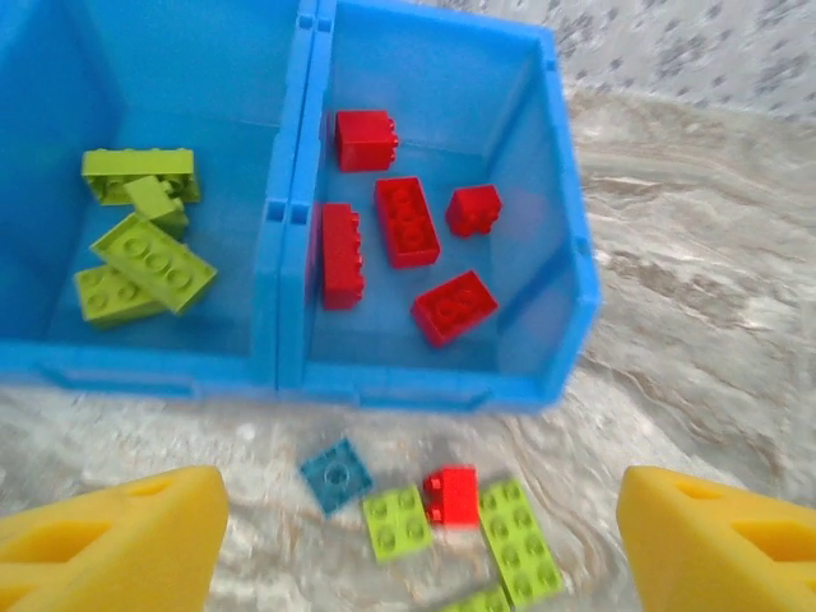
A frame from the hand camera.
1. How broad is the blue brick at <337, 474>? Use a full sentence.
The blue brick at <337, 474> has a width of 30 millimetres.
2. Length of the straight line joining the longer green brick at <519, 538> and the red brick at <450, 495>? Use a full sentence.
The direct distance between the longer green brick at <519, 538> and the red brick at <450, 495> works out to 55 millimetres.
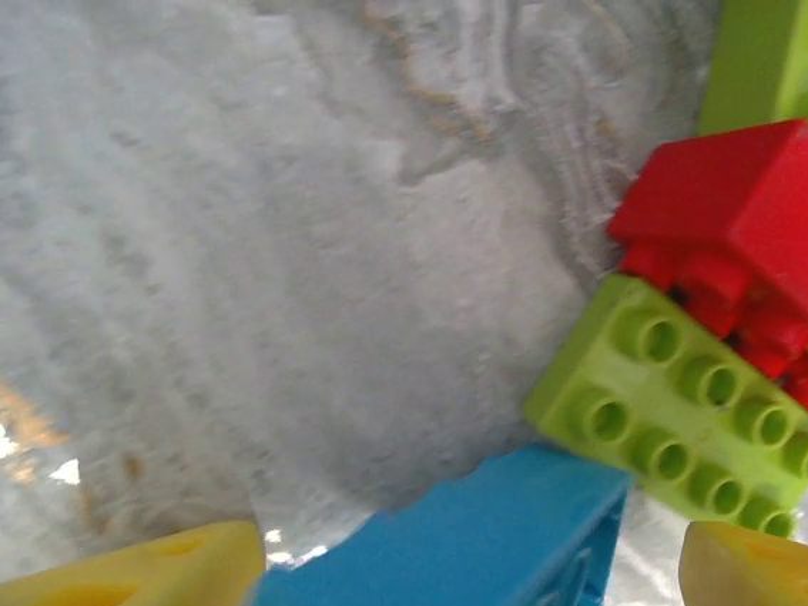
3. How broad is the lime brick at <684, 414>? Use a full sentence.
The lime brick at <684, 414> has a width of 30 millimetres.
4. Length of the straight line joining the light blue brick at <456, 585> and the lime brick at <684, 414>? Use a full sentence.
The direct distance between the light blue brick at <456, 585> and the lime brick at <684, 414> works out to 60 millimetres.
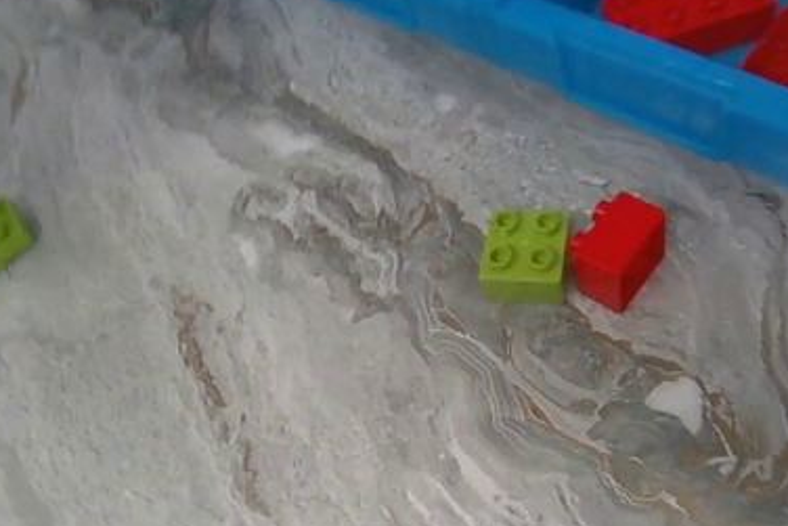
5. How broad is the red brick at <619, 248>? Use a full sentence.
The red brick at <619, 248> has a width of 42 millimetres.
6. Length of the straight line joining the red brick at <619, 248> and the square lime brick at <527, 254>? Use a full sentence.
The direct distance between the red brick at <619, 248> and the square lime brick at <527, 254> works out to 37 millimetres.
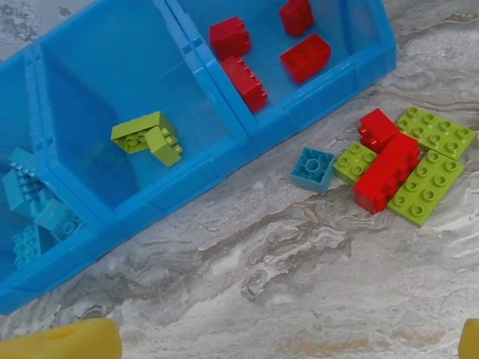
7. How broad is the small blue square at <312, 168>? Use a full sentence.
The small blue square at <312, 168> has a width of 37 millimetres.
